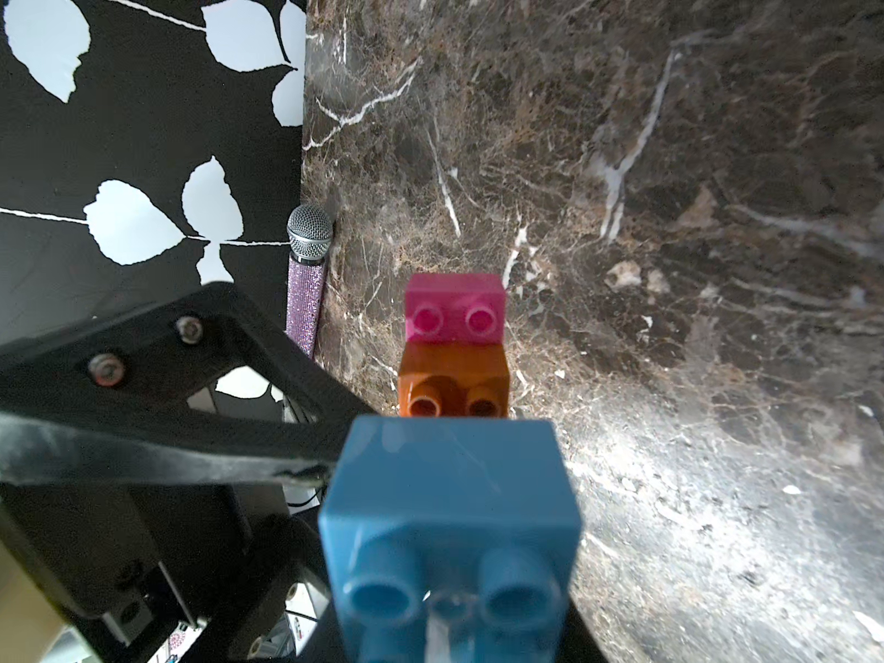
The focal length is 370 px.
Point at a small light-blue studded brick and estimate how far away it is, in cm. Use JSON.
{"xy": [433, 514], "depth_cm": 4.5}
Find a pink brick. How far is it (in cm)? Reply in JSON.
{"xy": [455, 305], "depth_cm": 11.3}
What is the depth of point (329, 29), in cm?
40.9
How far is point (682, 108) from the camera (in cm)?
15.0
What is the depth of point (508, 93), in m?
0.219
